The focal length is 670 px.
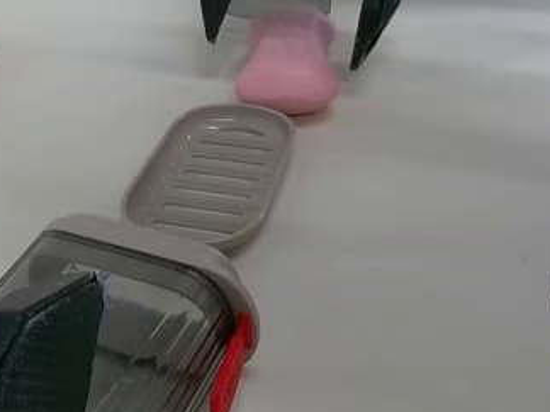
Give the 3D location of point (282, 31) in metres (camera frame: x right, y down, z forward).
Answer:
(0.004, -0.087, 0.342)

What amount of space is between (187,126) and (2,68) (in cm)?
12.7

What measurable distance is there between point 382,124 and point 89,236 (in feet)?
0.545

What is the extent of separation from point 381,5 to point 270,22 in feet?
0.200

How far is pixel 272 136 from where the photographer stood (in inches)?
11.82

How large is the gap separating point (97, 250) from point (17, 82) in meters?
0.200

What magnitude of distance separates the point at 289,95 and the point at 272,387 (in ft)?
0.514

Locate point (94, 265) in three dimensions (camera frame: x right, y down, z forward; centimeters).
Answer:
(-5.0, 1.6, 18.4)

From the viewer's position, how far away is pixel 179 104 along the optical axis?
1.076 feet

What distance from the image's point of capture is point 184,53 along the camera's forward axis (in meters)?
0.371

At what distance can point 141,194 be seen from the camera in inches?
10.55

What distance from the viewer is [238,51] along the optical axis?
0.370 meters

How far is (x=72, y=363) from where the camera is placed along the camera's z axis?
84 mm

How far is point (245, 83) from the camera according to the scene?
317mm

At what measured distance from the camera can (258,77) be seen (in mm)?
315

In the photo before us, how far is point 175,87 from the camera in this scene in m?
0.340

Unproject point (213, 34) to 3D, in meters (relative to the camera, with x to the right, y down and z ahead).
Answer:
(-0.032, -0.088, 0.351)
